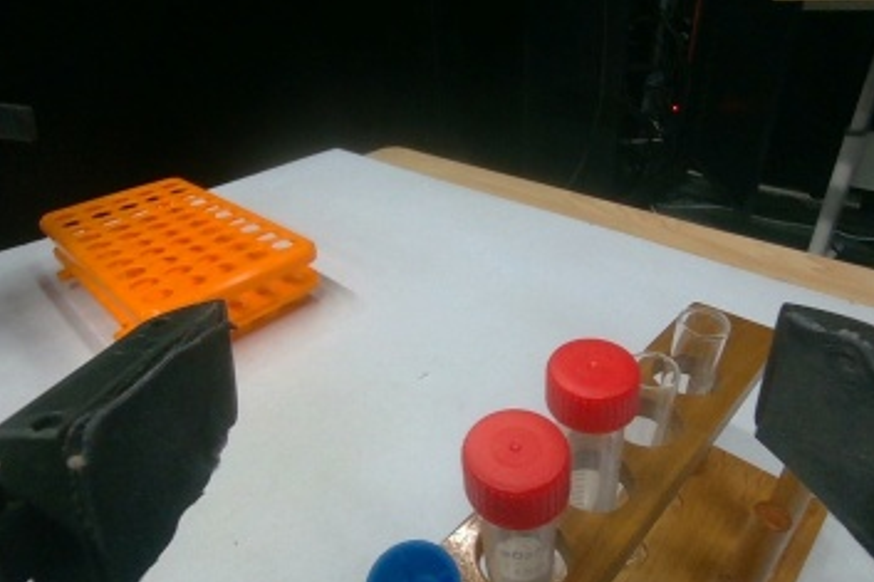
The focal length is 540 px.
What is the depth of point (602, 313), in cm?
36.4
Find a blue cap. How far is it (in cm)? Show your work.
Position in the image: (412, 565)
Opposite edges: (375, 564), (456, 564)
Size in the image = 456 - 375 = 81 px
Real size ≈ 1.5 cm
Distance = focal length * real size / size in the image = 540 * 1.5 / 81 = 10.0 cm
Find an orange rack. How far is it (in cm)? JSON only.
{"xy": [164, 248], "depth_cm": 39.0}
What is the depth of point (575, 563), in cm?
12.9
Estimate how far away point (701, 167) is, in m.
1.96
